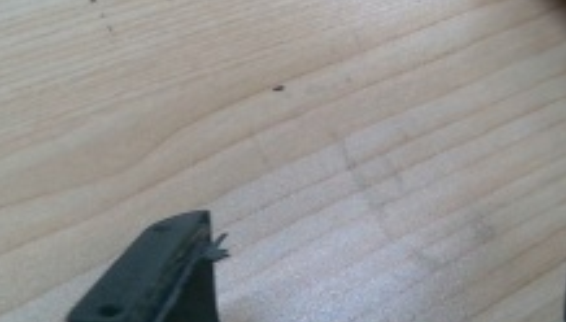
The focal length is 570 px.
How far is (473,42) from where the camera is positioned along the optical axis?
0.159 m

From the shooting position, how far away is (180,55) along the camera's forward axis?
160 mm

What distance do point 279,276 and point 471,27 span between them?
0.091 meters

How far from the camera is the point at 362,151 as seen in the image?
0.467ft

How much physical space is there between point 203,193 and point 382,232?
0.145 feet

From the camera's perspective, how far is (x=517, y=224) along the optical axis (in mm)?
130

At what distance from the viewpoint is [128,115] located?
0.494 feet

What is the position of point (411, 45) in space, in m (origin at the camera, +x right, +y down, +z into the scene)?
(0.036, -0.032, 0.159)

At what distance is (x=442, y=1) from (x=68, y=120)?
0.357ft

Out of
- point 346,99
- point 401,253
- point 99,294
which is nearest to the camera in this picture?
point 99,294

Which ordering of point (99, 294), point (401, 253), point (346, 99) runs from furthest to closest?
point (346, 99) > point (401, 253) > point (99, 294)

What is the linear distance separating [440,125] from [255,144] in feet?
0.157

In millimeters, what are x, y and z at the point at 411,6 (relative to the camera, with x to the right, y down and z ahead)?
(38, -45, 166)

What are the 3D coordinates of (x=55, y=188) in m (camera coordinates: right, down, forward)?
(-0.054, 0.007, 0.141)

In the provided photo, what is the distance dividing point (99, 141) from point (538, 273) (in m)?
0.112

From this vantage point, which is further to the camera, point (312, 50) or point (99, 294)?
point (312, 50)

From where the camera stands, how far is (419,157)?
5.54 inches

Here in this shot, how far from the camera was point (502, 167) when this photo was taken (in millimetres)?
138

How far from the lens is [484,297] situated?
0.122 m

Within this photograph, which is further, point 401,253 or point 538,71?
point 538,71

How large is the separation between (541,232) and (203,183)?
8.2cm

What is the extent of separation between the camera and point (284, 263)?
12.8 cm
